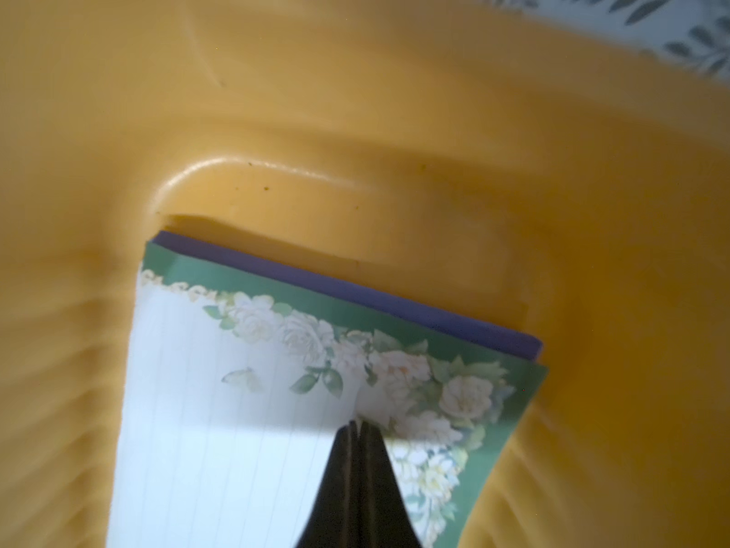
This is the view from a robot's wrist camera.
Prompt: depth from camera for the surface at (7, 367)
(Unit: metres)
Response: 0.071 metres

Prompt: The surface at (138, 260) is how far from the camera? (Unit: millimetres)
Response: 90 millimetres

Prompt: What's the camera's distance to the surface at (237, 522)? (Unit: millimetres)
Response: 109 millimetres

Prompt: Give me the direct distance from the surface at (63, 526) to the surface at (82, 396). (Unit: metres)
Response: 0.042 metres

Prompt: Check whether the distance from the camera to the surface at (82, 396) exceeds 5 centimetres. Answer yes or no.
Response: yes

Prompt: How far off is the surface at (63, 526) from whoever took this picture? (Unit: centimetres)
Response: 9.6 centimetres

